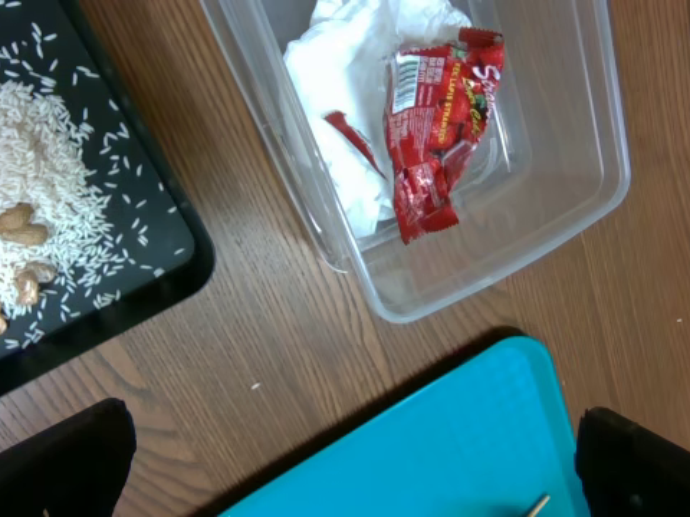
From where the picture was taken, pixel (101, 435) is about 8 centimeters away.
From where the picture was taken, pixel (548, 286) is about 42 centimeters away.
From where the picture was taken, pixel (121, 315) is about 30 centimeters away.
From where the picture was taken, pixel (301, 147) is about 27 centimeters away.
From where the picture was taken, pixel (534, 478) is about 46 centimeters away.
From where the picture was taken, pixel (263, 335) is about 34 centimeters away.
